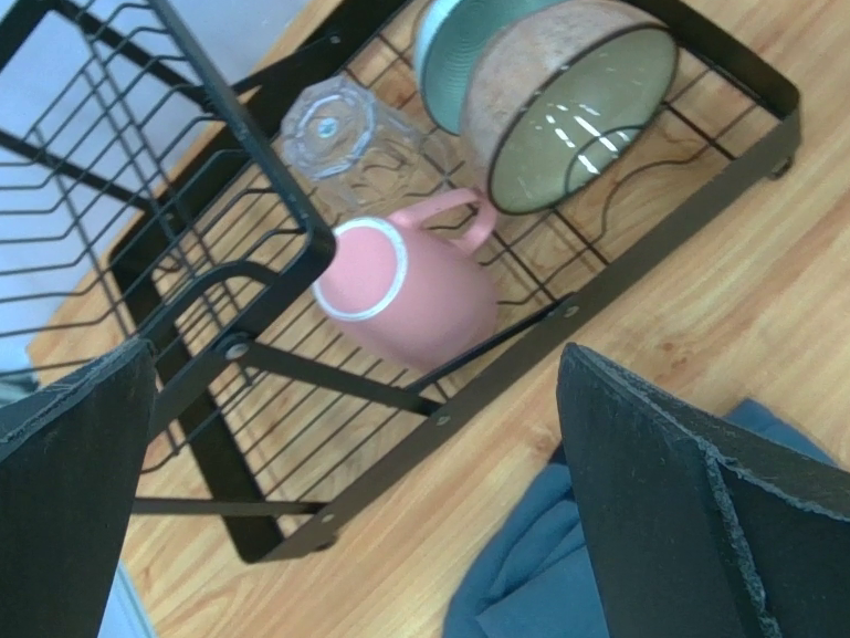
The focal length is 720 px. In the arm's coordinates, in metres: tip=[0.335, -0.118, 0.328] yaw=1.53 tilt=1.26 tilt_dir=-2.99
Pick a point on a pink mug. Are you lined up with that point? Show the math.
Pink mug: at (409, 283)
Where the gripper would land if it went straight down: (646, 465)
Error right in the picture ≈ -0.084 m
Error up in the picture ≈ 0.085 m
Picture right, in the arm's axes = (cos(yaw), sin(yaw)) = (cos(1.53), sin(1.53)) = (0.041, 0.999)
Picture up, in the arm's axes = (-sin(yaw), cos(yaw)) = (-0.999, 0.041)
Move = error right × picture right + error up × picture up = -0.084 × (0.041, 0.999) + 0.085 × (-0.999, 0.041) = (-0.088, -0.080) m
New position = tip + move = (0.335, -0.118) + (-0.088, -0.080) = (0.247, -0.198) m
Distance to move = √((-0.088)² + (-0.080)²) = 0.119 m
Lined up (within 0.02 m)? 0.119 ≥ 0.02, so no
